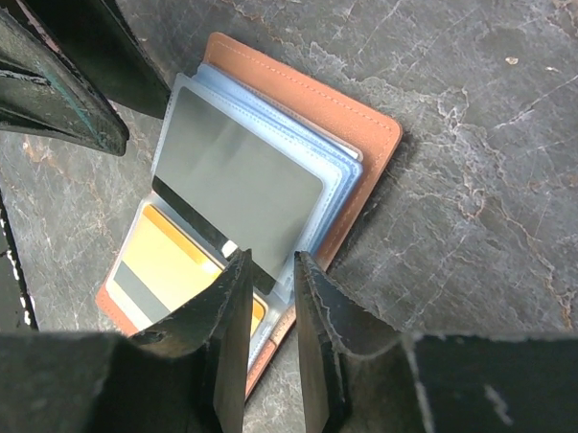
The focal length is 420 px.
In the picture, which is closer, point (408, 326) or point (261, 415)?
point (408, 326)

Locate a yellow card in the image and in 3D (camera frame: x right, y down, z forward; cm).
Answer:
(161, 260), at (-6.1, 2.1, 19.7)

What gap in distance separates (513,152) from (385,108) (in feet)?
0.15

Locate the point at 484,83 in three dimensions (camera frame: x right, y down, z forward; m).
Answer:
(0.067, -0.046, 0.143)

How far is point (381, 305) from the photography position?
15.8 centimetres

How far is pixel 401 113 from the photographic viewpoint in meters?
0.16

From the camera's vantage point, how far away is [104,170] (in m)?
0.24

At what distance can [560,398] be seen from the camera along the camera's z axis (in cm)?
3.1

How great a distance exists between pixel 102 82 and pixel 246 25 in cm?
7.2

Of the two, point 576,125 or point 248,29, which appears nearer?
point 576,125

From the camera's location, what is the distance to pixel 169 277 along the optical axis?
0.637ft

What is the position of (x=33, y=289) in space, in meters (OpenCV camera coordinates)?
(-0.172, 0.049, 0.272)

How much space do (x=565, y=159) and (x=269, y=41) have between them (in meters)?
0.13

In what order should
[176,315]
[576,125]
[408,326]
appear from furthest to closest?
[408,326]
[576,125]
[176,315]

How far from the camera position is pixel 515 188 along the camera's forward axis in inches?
5.42

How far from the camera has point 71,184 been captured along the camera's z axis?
255 mm

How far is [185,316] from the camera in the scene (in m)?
0.09

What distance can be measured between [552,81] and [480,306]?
0.251 feet
